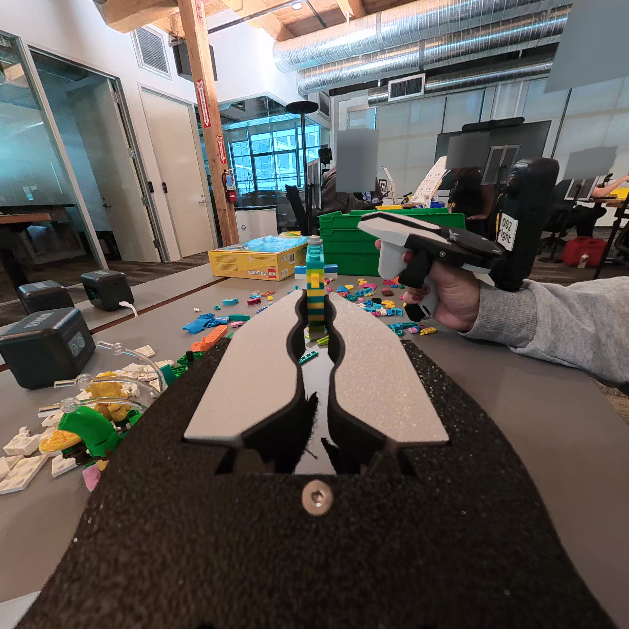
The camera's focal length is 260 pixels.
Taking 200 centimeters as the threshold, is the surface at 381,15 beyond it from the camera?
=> Yes.
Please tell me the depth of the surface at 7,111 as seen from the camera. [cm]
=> 259.1 centimeters or so.
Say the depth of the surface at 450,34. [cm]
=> 383.0 centimeters from the camera.
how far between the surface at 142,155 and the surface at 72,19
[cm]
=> Just about 132.0 centimeters.
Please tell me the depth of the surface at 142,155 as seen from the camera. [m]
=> 3.757 meters from the camera.
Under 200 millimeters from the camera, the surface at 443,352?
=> No.
